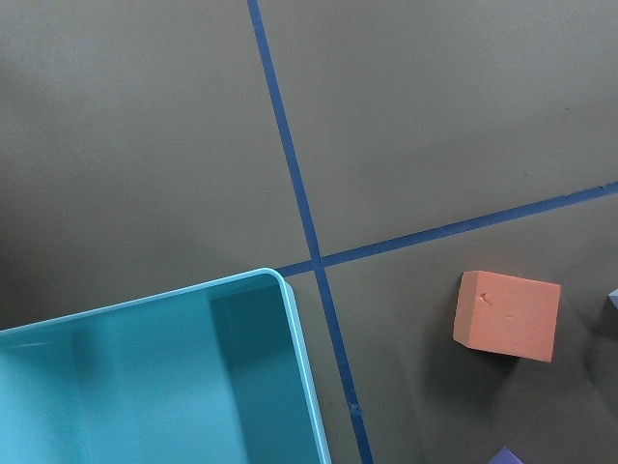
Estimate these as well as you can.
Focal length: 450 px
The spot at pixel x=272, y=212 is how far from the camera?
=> 43.2 centimeters
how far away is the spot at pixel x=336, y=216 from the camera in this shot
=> 42.6 centimeters
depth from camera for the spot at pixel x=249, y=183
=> 43.7 centimeters
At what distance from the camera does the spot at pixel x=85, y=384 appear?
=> 43.0 centimeters
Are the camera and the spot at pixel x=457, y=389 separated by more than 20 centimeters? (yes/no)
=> Yes
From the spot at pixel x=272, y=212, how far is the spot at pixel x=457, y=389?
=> 23.3 centimeters
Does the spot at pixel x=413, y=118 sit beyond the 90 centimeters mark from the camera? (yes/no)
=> No
